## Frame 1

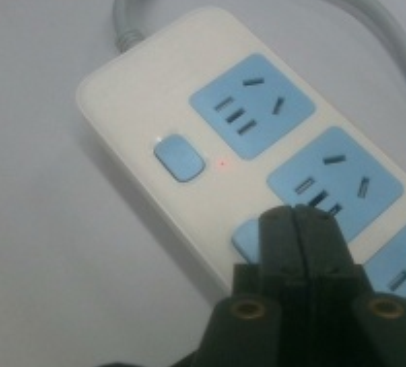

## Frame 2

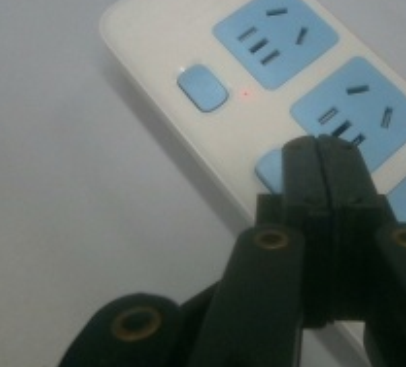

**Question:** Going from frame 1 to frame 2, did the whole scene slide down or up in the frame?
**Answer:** Up.

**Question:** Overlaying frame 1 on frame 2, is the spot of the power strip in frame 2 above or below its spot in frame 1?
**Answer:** Above.

